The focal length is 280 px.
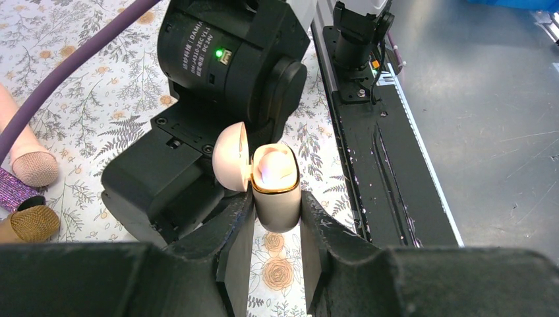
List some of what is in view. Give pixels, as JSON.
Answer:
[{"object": "charging case", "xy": [275, 212]}]

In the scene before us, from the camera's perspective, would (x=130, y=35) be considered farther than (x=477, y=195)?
Yes

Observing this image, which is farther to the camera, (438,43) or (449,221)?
(438,43)

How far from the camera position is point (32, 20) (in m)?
0.569

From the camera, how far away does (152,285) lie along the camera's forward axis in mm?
32

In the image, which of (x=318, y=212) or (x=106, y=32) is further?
(x=106, y=32)

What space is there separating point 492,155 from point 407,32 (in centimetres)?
31.0

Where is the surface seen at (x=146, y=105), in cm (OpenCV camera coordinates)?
(-23.0, -9.6, 48.2)

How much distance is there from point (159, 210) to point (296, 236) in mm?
98

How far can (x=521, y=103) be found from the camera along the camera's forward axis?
0.514 metres

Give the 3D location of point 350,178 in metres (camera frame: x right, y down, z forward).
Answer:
(0.109, 0.027, 0.444)

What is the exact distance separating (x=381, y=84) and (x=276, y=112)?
0.416 meters

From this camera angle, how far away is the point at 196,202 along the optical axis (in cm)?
17.5

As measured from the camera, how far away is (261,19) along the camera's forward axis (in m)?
0.144

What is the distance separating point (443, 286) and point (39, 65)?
69.4 cm

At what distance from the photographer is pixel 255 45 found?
0.147 m

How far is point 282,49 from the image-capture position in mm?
158

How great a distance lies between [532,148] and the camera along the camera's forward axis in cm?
46.9
